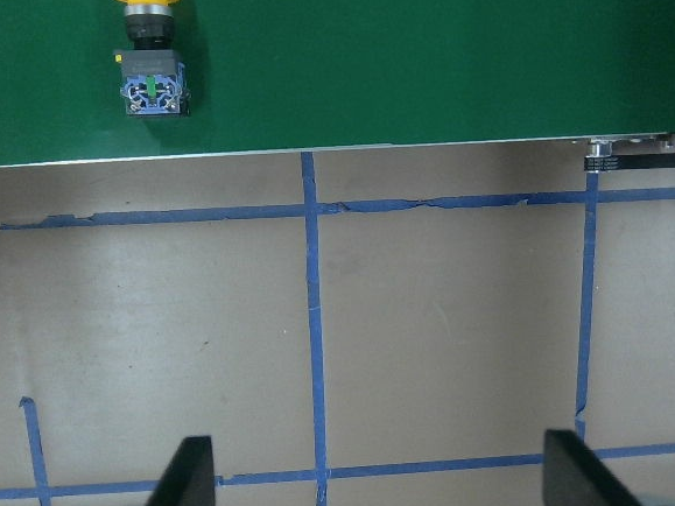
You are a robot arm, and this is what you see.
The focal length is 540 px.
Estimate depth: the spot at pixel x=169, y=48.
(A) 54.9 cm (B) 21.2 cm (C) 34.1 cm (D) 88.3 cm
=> C
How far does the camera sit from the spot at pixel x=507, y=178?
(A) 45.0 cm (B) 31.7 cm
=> A
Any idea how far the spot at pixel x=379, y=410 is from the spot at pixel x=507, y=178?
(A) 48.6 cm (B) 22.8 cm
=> B
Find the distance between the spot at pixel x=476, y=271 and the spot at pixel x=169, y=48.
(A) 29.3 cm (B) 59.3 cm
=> A
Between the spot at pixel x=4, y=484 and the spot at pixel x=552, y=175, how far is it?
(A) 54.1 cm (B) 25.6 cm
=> A
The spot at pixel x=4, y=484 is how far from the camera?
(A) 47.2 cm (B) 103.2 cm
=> A
